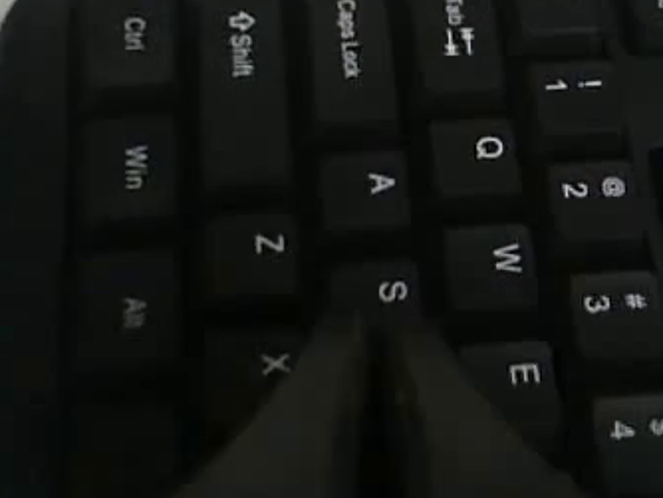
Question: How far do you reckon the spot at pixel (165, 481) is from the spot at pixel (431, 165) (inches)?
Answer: 2.5 inches

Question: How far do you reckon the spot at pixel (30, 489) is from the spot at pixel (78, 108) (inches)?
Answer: 2.4 inches

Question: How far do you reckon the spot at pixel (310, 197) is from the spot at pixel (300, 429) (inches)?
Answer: 2.9 inches

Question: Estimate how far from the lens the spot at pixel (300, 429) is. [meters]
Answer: 0.087 meters

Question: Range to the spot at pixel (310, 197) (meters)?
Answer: 0.158 meters

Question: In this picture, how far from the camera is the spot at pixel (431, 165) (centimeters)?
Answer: 15.8 centimeters

